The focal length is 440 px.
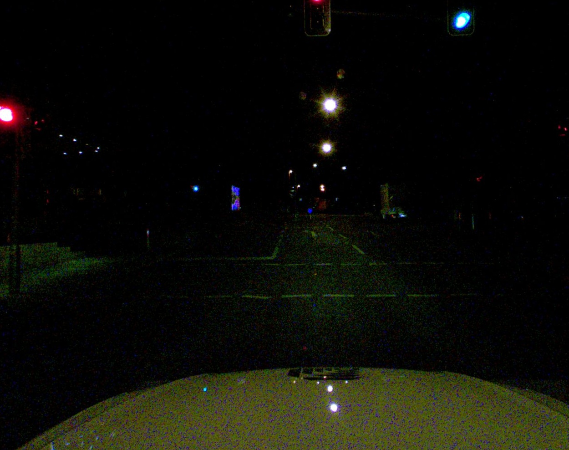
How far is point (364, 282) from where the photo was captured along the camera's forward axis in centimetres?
873

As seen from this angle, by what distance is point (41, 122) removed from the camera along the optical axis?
8066mm

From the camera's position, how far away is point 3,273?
9821 mm

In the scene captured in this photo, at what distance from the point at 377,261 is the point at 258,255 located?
12.3ft

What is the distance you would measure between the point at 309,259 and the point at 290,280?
3283 mm

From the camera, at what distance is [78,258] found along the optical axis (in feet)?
41.0

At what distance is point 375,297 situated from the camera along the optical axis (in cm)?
723

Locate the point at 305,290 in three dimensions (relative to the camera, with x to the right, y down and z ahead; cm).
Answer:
(40, 114, 782)

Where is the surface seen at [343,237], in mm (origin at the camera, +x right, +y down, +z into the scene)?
(2766, 546, 20127)

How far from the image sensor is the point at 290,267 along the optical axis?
35.7 ft

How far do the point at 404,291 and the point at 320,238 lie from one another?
11.9 meters

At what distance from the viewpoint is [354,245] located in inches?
639

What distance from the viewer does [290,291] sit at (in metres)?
7.93

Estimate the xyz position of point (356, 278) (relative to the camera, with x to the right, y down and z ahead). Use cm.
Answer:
(149, 108, 892)

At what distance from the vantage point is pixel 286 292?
7800 millimetres
